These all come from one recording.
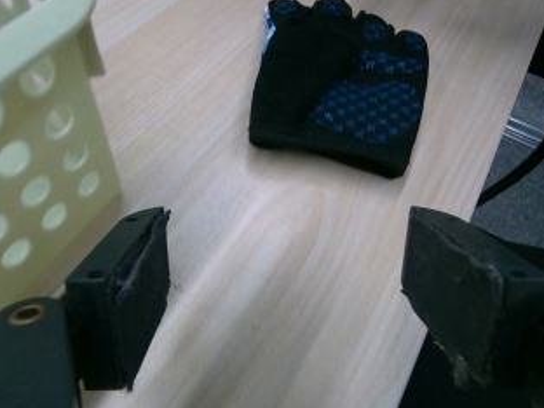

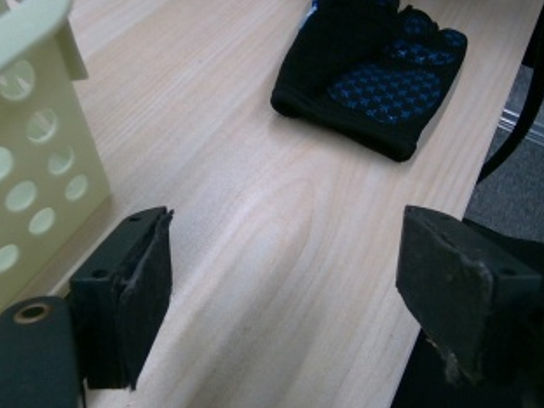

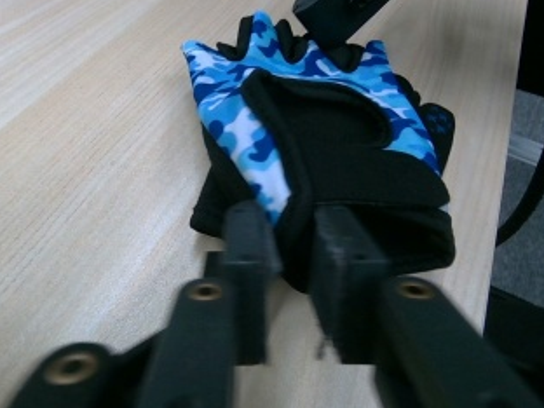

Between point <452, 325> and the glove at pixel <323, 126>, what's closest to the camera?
point <452, 325>
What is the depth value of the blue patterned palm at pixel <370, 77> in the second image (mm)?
185mm
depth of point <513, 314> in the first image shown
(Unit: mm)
66mm
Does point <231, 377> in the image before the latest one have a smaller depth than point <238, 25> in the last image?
yep
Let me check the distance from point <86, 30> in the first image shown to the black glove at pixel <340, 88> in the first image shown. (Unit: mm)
122mm
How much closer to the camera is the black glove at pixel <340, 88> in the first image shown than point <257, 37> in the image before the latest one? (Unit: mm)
28mm
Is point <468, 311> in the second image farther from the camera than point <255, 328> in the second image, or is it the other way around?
point <255, 328> in the second image
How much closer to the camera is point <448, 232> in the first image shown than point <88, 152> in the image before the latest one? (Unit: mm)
37mm
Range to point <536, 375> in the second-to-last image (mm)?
64mm
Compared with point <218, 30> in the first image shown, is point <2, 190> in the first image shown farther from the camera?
nope
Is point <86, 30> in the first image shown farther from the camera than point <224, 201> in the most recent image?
nope
